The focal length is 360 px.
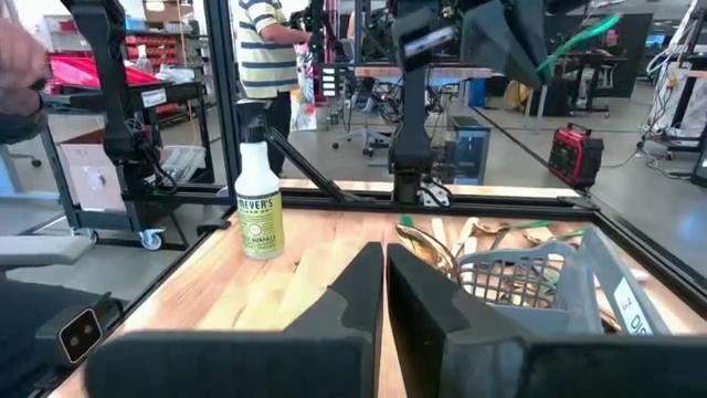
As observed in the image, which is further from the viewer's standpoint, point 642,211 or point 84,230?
point 642,211

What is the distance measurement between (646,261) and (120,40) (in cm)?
101.6

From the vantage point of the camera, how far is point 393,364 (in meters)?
0.382

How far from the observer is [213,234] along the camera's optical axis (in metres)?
0.655

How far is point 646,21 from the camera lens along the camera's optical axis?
14.615ft

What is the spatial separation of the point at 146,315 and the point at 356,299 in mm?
483

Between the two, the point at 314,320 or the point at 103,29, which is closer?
the point at 314,320

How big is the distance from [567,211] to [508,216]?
0.113 m

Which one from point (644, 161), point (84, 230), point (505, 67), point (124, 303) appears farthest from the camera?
point (644, 161)

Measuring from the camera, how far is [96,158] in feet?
5.723

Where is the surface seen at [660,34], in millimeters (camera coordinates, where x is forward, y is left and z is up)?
(4449, -3846, 2008)

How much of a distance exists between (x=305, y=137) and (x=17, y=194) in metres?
2.666

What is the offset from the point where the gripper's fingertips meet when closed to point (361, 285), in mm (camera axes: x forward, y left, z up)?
(-34, 9, 0)

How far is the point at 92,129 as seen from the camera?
1894 millimetres

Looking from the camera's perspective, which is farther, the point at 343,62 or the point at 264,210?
the point at 343,62

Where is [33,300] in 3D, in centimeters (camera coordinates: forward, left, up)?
(60.1, 53.8, -17.6)

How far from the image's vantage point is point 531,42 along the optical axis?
0.949 ft

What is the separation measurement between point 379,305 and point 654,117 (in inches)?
185.15

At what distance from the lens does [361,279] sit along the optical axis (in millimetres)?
78

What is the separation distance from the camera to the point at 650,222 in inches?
91.09

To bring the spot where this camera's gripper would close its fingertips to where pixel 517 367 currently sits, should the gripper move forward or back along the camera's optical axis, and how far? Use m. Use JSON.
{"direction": "back", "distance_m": 0.071}

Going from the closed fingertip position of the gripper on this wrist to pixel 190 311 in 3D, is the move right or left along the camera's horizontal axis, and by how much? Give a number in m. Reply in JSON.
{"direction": "left", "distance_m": 0.220}

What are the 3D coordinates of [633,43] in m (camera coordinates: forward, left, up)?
(4.558, -3.607, 1.948)

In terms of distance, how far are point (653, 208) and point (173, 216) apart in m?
3.216

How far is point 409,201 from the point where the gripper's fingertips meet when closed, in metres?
0.642

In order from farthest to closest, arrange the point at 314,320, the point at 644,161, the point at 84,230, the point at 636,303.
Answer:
1. the point at 644,161
2. the point at 84,230
3. the point at 636,303
4. the point at 314,320

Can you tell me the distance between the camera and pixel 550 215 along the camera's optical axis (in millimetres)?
705
